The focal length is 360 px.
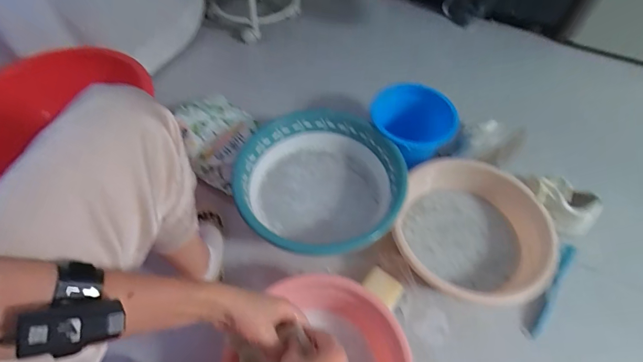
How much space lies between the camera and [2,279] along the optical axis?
29.5 cm

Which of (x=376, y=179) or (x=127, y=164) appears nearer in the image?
(x=127, y=164)

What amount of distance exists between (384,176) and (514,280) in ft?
1.101

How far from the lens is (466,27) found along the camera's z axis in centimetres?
125.8

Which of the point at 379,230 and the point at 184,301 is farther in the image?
the point at 379,230

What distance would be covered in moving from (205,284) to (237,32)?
1.049 m

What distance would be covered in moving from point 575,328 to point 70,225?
83.1 centimetres

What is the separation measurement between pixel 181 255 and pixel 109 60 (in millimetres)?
433

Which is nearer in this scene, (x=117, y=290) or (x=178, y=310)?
(x=117, y=290)

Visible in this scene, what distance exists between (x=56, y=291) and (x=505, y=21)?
4.632 ft

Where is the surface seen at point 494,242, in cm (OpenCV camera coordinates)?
(37.0, 13.2, 77.2)

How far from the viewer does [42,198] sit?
371mm

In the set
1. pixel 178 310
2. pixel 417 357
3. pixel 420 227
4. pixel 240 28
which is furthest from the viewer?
pixel 240 28

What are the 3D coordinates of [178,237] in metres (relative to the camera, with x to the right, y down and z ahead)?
(-0.218, 0.087, 0.549)

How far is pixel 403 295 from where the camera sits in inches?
29.25

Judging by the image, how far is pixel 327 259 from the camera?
788 mm

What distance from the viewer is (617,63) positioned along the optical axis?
3.902 feet

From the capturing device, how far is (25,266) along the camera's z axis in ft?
1.020

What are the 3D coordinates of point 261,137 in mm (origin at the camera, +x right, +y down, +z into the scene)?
(-139, -100, 832)

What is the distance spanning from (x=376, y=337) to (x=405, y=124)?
0.581 m

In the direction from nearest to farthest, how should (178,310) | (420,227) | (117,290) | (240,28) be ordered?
(117,290)
(178,310)
(420,227)
(240,28)

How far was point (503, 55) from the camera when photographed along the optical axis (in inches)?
52.13

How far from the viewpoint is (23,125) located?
2.486 feet
